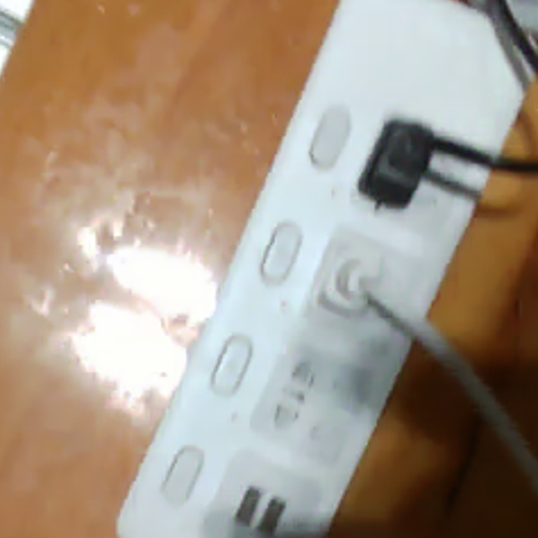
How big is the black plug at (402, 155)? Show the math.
Actual span: about 3.0 cm
Edges: (379, 202), (419, 123)
Apparent span = sqrt((419 - 379)^2 + (202 - 123)^2) = 89 px
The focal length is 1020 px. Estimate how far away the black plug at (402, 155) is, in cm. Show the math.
Depth = focal length * actual span / apparent span = 1020 * 3.0 / 89 = 34.4 cm
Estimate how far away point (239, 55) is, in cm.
38.1
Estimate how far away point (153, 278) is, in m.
0.388
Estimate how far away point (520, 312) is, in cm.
38.4
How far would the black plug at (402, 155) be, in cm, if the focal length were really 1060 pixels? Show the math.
Depth = focal length * actual span / apparent span = 1060 * 3.0 / 89 = 35.7 cm
